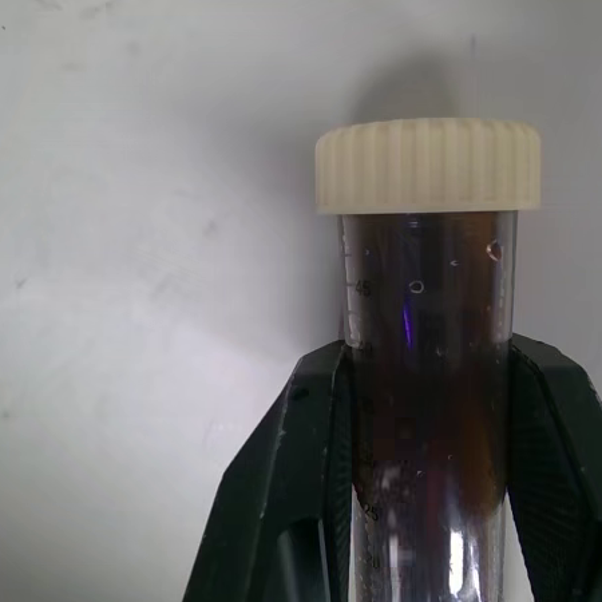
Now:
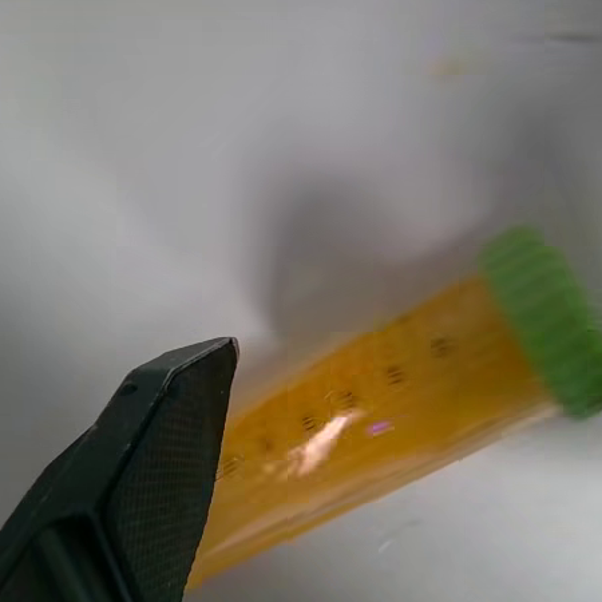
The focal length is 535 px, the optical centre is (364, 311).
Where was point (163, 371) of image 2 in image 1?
on the gripper
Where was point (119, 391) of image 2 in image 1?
on the gripper
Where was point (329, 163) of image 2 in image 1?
out of view
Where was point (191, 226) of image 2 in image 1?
out of view
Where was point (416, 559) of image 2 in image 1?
out of view
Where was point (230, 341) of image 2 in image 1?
on the gripper
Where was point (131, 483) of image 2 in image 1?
on the gripper
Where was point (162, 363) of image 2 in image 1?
on the gripper
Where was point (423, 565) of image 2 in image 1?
out of view
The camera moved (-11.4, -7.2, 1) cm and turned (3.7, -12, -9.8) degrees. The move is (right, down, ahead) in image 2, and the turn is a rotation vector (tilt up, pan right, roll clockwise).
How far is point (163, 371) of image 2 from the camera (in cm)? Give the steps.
In image 1: it moves with the camera, so can't triangulate
Depth by eye ≈ 7.5 cm
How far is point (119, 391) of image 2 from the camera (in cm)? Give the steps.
In image 1: it moves with the camera, so can't triangulate
Depth by eye ≈ 7.2 cm
